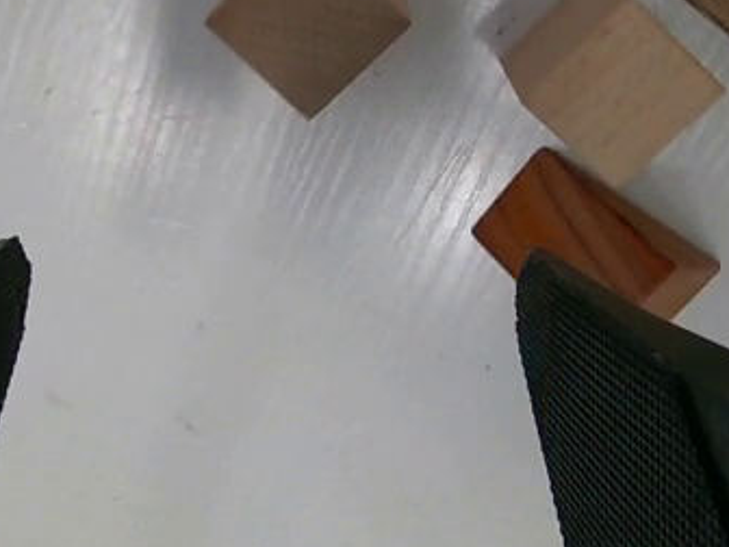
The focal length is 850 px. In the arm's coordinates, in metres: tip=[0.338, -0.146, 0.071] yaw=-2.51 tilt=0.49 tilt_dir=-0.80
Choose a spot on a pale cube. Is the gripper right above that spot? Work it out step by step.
Pale cube: at (608, 77)
Where the gripper would land: (300, 131)
Offset right in the picture ~ 0.064 m
Offset up in the picture ~ 0.025 m
Picture right, in the arm's axes = (cos(yaw), sin(yaw)) = (cos(-2.51), sin(-2.51)) = (-0.807, -0.590)
Picture up, in the arm's axes = (-sin(yaw), cos(yaw)) = (0.590, -0.807)
Move = offset right * picture right + offset up * picture up = 0.064 * (-0.807, -0.590) + 0.025 * (0.590, -0.807) = (-0.037, -0.058) m
Target = tip + move = (0.338, -0.146) + (-0.037, -0.058) = (0.301, -0.204) m
Distance to move = sqrt((-0.037)**2 + (-0.058)**2) = 0.069 m
Lined up (within 0.02 m)? 0.069 >= 0.02, so no
